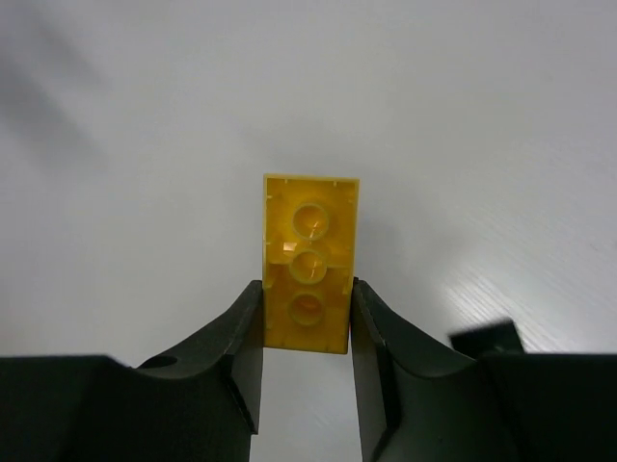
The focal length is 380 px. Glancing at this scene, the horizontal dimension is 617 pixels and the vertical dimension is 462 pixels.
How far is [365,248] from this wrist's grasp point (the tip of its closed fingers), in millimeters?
166

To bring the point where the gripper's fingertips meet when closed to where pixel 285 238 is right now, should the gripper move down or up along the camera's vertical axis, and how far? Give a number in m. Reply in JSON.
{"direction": "up", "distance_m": 0.021}

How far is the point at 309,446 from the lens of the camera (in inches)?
12.17

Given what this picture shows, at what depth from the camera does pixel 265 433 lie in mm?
321

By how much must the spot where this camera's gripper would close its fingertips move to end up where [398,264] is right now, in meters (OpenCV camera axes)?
(0.069, 0.001, 0.152)

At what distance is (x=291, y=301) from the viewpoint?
13.1 cm

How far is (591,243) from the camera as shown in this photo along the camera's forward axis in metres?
0.265

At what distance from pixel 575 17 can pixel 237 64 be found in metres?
0.278

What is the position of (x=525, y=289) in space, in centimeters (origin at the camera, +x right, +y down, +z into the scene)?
(15.3, 3.9, 27.4)

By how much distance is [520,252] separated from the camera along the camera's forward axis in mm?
277

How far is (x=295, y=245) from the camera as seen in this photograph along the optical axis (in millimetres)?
130

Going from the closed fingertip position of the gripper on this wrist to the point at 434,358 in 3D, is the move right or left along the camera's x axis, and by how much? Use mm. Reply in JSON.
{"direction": "right", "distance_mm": 26}

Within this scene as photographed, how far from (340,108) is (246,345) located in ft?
0.888

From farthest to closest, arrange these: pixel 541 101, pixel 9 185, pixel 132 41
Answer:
1. pixel 9 185
2. pixel 132 41
3. pixel 541 101

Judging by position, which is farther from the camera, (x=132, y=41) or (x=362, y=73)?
(x=132, y=41)

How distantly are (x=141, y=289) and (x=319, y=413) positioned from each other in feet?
0.672

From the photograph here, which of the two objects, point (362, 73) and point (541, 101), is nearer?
point (541, 101)

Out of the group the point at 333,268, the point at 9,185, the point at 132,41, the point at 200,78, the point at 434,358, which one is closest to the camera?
the point at 434,358

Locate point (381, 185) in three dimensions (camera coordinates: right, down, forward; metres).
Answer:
(0.054, -0.041, 0.310)

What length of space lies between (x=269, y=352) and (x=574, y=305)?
236 mm

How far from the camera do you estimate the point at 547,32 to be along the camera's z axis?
284 millimetres

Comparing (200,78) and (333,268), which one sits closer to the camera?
(333,268)

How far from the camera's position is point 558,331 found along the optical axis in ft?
0.872

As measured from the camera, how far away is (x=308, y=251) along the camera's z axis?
127 millimetres

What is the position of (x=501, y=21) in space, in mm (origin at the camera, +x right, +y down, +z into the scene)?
(146, -168, 294)

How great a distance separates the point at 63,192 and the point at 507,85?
44.1 centimetres

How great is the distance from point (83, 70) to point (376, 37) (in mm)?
319
